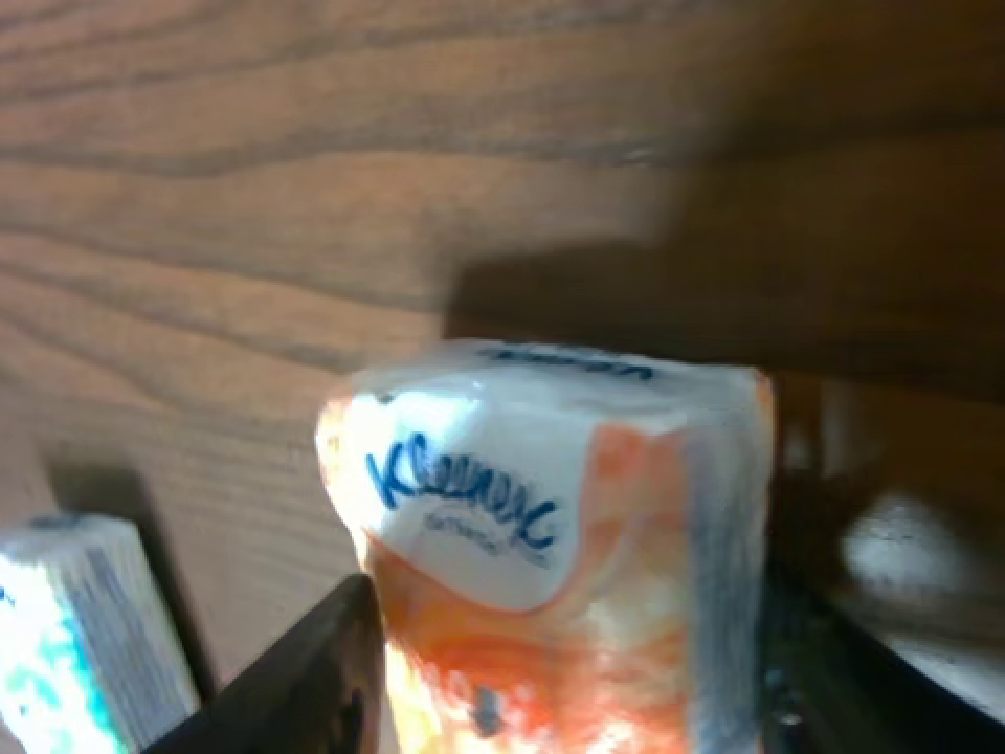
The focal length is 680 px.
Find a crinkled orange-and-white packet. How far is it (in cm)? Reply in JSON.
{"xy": [545, 470], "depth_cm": 6.9}
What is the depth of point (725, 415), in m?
0.070
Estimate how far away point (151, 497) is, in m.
0.173
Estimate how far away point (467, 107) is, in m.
0.094
